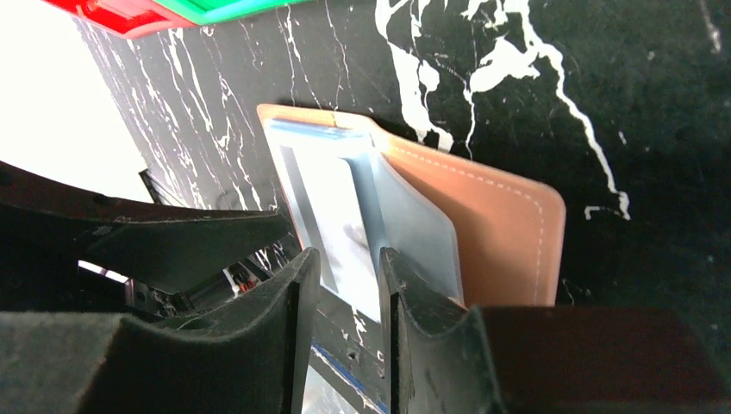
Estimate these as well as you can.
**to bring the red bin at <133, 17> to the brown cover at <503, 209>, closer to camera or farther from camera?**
closer

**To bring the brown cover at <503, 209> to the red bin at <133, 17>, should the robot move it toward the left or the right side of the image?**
left

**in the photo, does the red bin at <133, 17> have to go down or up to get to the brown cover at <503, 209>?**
down

